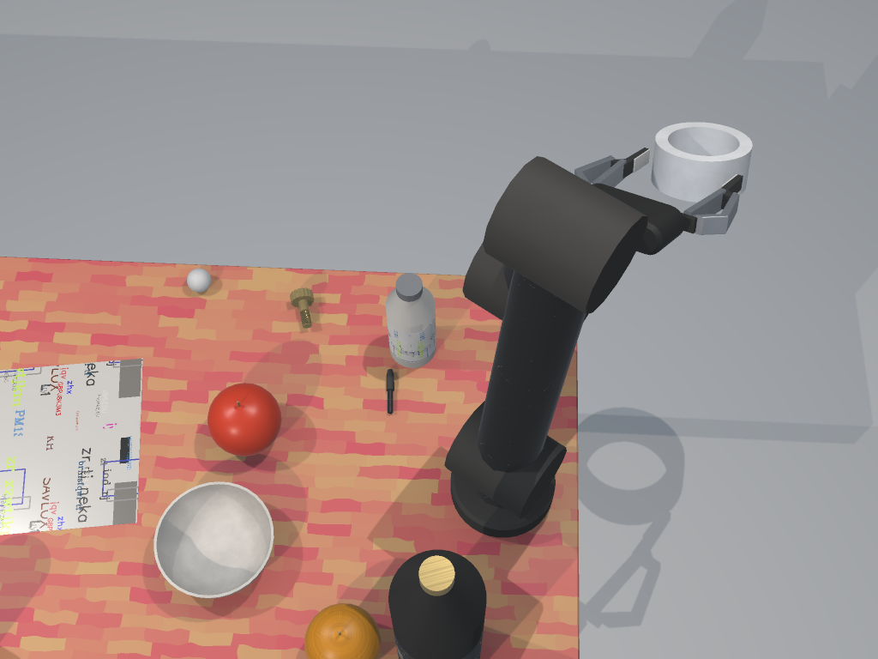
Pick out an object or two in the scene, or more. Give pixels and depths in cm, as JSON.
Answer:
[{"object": "ball", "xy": [199, 280], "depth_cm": 140.0}, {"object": "bolt", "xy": [303, 303], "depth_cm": 139.2}]

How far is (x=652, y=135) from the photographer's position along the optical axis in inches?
90.00

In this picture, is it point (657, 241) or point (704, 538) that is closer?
point (657, 241)

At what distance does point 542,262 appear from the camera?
870 millimetres

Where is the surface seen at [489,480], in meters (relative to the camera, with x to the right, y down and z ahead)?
(0.052, 0.157, 1.177)

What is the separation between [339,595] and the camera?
1.242 m

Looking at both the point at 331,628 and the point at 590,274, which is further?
the point at 331,628

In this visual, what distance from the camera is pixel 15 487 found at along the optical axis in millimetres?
1303

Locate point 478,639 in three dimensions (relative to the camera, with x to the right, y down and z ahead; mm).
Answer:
(38, 292, 1060)

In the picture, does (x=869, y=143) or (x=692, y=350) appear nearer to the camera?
(x=692, y=350)

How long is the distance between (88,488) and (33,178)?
1.137 m

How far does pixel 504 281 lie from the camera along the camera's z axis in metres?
0.984

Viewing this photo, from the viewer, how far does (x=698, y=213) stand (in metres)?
1.119

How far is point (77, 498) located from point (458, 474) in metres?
0.449

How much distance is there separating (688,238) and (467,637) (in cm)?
133.9

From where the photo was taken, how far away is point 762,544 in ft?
6.189

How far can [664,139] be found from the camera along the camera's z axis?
122.0 cm

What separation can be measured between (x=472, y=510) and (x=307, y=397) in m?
0.251
